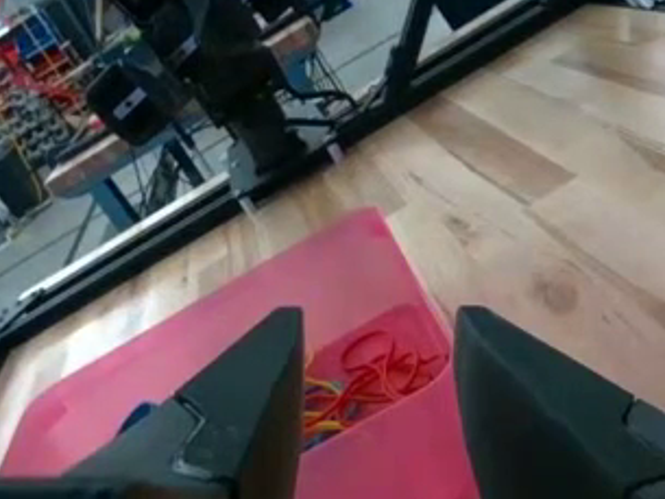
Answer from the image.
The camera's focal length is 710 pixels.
Quick one: how much further out is the point at 238,20 than the point at 454,412? Measure in cm. -> 30.9
So is the point at 434,495 further from the camera than 20cm, would you say? Answer yes or no. -> yes
what is distance between the point at 317,155 and the point at 456,238
Measure in cm. -> 29.1
Which one is less deep in the scene, the point at 317,155 or the point at 371,179? -> point at 371,179
Can you tell me whether the point at 456,238 or the point at 576,330 is closer to the camera? -> point at 576,330
Can you measure the point at 454,412 to the point at 576,330? Measure in cm. -> 10.7
